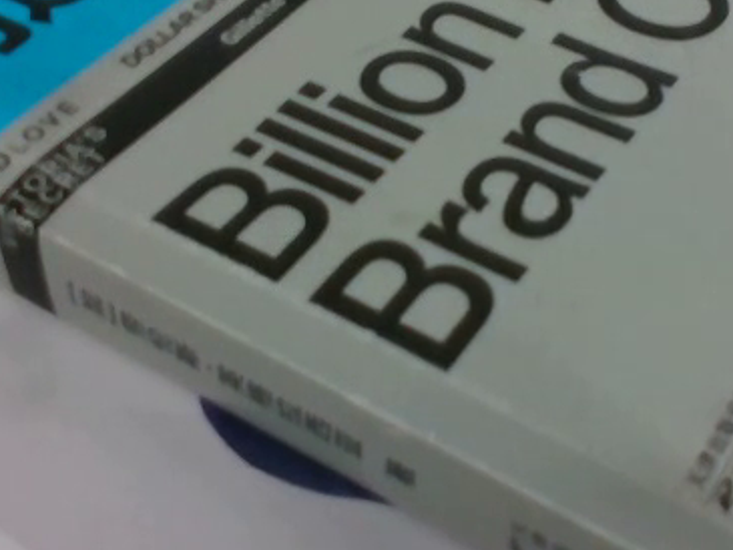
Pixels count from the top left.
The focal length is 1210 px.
Of the spot at (x=223, y=474) and the spot at (x=472, y=53), the one nearer the lens is the spot at (x=223, y=474).
Looking through the camera, the spot at (x=111, y=251) is about 6.8 inches away.
The spot at (x=179, y=211) has a depth from the camera of 6.9 inches.
In camera coordinates, the spot at (x=374, y=442) has a depth of 6.3 inches.
The range from the camera to the spot at (x=523, y=173) is 7.1 inches.
The distance separating the spot at (x=179, y=211) and the spot at (x=523, y=173) is roughly 2.0 inches.
Going straight from the spot at (x=472, y=53) to the spot at (x=223, y=474) covers 3.2 inches.
